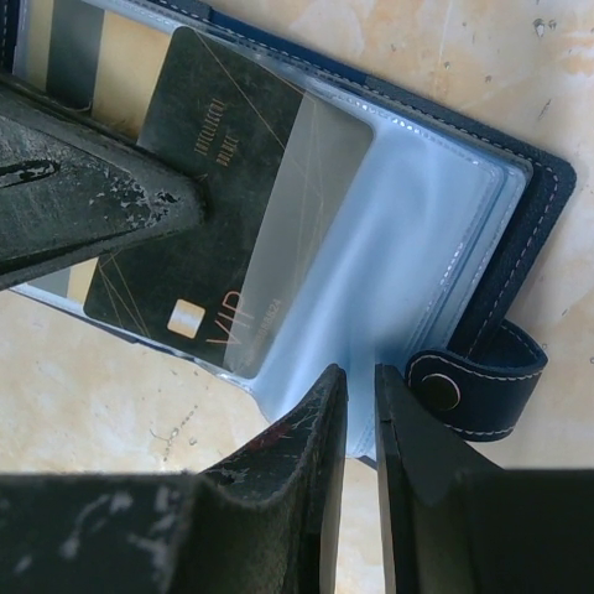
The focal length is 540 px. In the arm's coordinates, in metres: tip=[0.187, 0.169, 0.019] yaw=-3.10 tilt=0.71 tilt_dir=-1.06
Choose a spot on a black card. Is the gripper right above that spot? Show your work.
Black card: pixel (224, 105)
Going straight down, the gripper lands at: (376, 361)
Gap right in the picture ≈ -0.034 m
Gap up in the picture ≈ 0.070 m
Picture right, in the arm's axes = (cos(yaw), sin(yaw)) = (cos(-3.10), sin(-3.10)) = (-0.999, -0.042)
Picture up, in the arm's axes = (-sin(yaw), cos(yaw)) = (0.042, -0.999)
Move = gap right × picture right + gap up × picture up = -0.034 × (-0.999, -0.042) + 0.070 × (0.042, -0.999) = (0.037, -0.069) m
Target = tip + move = (0.187, 0.169) + (0.037, -0.069) = (0.224, 0.100) m
Distance to move = √(0.037² + (-0.069)²) = 0.078 m
Lined up (within 0.02 m)? 0.078 ≥ 0.02, so no
